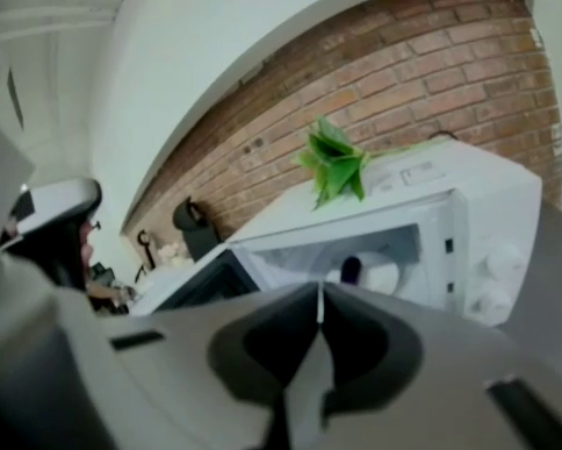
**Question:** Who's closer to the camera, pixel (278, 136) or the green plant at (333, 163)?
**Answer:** the green plant at (333, 163)

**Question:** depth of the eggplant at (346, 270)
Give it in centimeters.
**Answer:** 32.3 cm

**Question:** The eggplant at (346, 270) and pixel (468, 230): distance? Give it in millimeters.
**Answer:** 239 mm

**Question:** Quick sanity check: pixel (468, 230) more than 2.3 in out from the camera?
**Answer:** yes

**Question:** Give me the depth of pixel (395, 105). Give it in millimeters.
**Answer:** 337 mm

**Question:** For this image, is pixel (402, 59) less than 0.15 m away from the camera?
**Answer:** no

